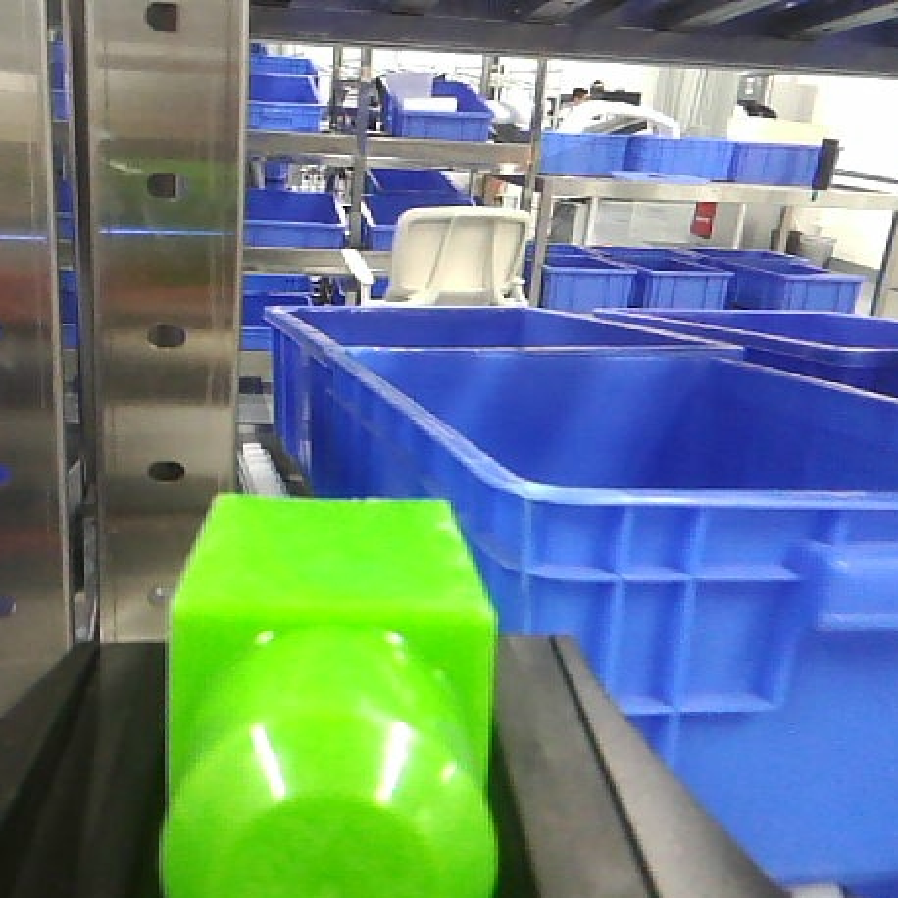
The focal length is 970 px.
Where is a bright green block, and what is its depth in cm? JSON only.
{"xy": [330, 726], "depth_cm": 7.9}
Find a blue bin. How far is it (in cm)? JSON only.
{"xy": [626, 471], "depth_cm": 78.3}
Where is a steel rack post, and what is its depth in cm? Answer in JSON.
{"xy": [48, 314], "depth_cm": 29.9}
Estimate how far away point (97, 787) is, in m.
0.09
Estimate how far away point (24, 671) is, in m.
0.34
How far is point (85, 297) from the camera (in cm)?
30.7
